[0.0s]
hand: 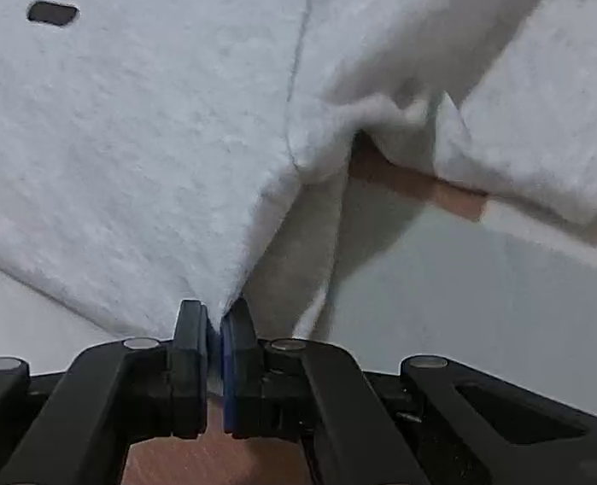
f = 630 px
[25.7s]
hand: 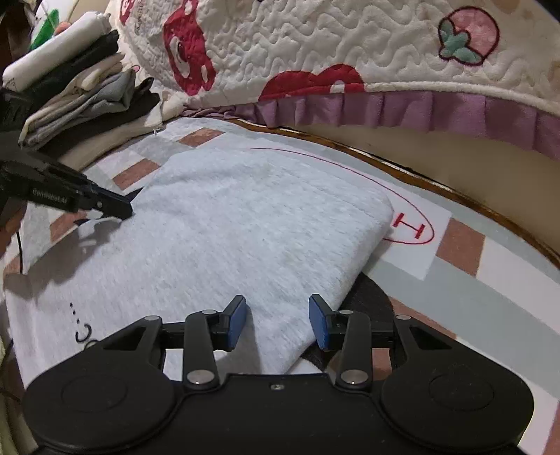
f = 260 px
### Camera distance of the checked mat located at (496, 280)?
About 6.8 inches.

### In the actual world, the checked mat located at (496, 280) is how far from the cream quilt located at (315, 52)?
About 13.2 inches.

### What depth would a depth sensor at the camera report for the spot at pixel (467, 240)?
About 8.3 inches.

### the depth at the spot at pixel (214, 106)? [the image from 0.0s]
About 7.8 inches.

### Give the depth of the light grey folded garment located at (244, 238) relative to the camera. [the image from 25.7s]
About 7.8 inches.

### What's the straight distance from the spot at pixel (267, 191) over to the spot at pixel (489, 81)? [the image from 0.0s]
About 3.4 inches.

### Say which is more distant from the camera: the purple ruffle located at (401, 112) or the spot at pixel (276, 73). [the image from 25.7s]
The spot at pixel (276, 73).

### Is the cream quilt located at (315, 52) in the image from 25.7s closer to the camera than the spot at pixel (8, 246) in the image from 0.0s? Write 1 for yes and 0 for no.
0

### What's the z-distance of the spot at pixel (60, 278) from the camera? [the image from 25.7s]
About 7.6 inches.

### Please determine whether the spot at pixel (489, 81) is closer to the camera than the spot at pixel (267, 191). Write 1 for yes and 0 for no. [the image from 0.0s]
0

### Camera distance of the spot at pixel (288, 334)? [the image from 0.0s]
About 6.7 inches.

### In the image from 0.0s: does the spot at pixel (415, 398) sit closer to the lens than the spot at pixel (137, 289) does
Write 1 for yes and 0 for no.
1

